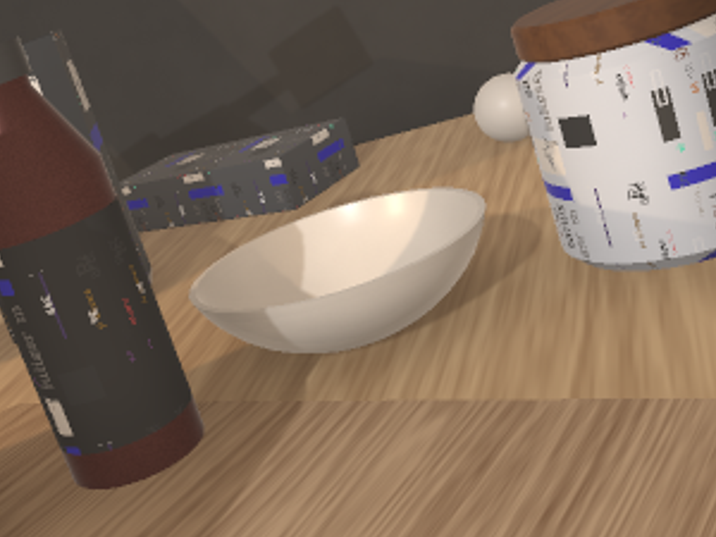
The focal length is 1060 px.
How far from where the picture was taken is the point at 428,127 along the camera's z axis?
81.9cm

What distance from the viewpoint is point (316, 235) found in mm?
519

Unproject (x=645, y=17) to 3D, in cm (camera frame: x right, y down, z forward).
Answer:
(10.0, -8.9, 39.3)

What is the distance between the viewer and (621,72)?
1.304 feet

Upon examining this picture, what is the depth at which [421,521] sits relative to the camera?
0.306 metres

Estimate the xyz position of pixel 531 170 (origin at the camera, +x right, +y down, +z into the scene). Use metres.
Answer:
(0.095, -0.055, 0.617)

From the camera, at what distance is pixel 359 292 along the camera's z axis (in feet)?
1.310

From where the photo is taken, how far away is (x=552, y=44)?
0.410m

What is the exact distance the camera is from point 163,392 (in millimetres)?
383

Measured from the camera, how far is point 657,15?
393mm

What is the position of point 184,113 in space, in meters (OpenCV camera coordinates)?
(-0.144, -0.129, 0.863)

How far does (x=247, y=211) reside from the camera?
2.377ft
